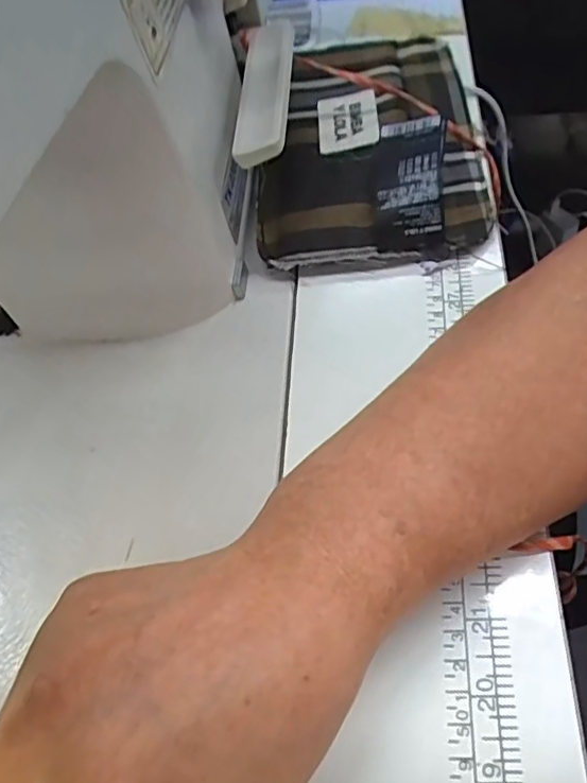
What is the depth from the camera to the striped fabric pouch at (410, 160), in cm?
36.7
